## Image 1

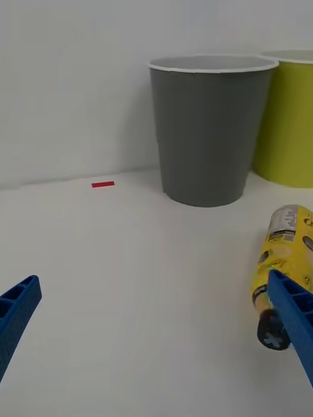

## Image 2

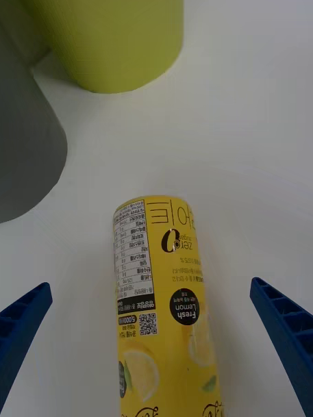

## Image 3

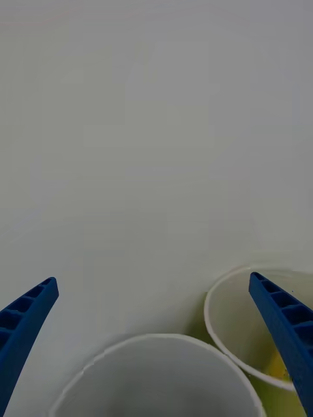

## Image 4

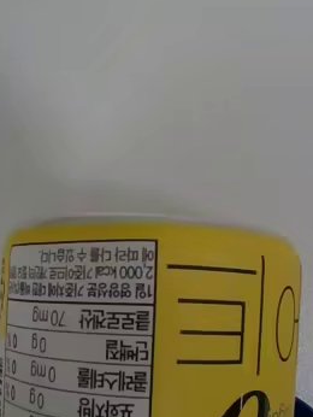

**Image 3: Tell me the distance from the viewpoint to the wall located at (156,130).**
I'd say 11.4 inches.

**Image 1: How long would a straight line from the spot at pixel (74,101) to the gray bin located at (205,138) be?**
Roughly 10.3 inches in a straight line.

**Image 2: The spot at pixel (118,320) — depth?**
The camera is 6.8 inches from the spot at pixel (118,320).

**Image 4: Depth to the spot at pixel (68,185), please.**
That's 5.4 inches.

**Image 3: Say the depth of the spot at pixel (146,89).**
About 10.8 inches.

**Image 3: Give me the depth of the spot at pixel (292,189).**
Looks like 17.7 inches.

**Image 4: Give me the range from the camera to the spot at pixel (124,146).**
About 5.5 inches.

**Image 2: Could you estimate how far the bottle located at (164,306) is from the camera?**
The camera is 6.4 inches from the bottle located at (164,306).

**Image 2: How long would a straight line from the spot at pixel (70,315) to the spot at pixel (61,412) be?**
Looks like 2.6 inches.

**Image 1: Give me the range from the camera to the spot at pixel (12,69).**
Close to 19.7 inches.

